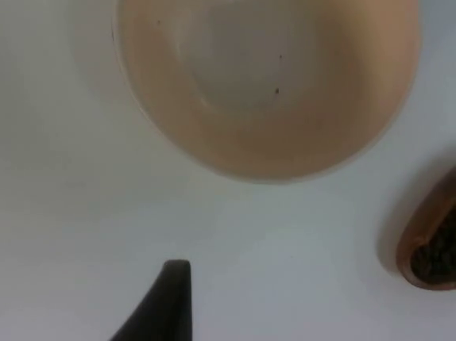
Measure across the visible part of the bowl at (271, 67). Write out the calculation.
Actual span ≈ 14.4 cm
Edges: (122, 70), (415, 70)
Span in pixels = 415 − 122 = 293 px
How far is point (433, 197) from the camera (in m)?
0.298
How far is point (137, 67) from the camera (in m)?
0.245
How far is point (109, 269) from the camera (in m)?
0.283
